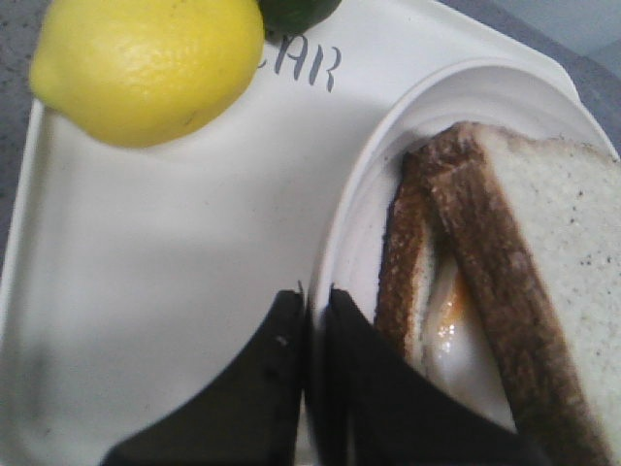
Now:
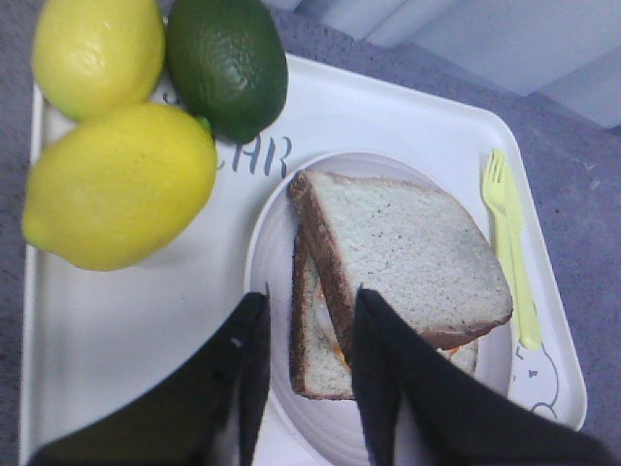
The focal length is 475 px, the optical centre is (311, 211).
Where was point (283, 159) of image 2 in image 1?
[331, 71]
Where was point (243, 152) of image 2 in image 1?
[287, 55]
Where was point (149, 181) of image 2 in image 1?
[188, 31]
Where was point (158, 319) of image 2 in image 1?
[179, 220]
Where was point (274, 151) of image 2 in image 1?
[321, 61]
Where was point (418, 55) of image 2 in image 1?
out of view
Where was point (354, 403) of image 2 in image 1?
hidden
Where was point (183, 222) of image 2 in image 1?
[221, 99]
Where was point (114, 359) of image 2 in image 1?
[126, 255]
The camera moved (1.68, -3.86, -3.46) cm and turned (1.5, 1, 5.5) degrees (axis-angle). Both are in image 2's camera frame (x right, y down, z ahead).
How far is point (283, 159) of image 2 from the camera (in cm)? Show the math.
Same point in image 1: (331, 71)
Lens distortion: small
Corrected for the turn = (331, 71) rotated by (-1.5, -1, -5.5) degrees = (310, 84)
Shift in y = 84 - 159 = -75 px
Pixels from centre = 84 - 211 = -127 px
Depth = (focal length * move down - pixels from centre * move ahead) / shift = (475 * (-3.86) - (-127) * (-3.46)) / (-75) = (-1833.5 - 439.42) / (-75) = -2272.92 / (-75) = 30.3 cm
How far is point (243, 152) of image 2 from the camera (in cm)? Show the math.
Same point in image 1: (287, 55)
Lens distortion: small
Corrected for the turn = (287, 55) rotated by (-1.5, -1, -5.5) degrees = (265, 72)
Shift in y = 72 - 152 = -80 px
Pixels from centre = 72 - 211 = -139 px
Depth = (focal length * move down - pixels from centre * move ahead) / shift = (475 * (-3.86) - (-139) * (-3.46)) / (-80) = (-1833.5 - 480.94) / (-80) = -2314.44 / (-80) = 28.9 cm
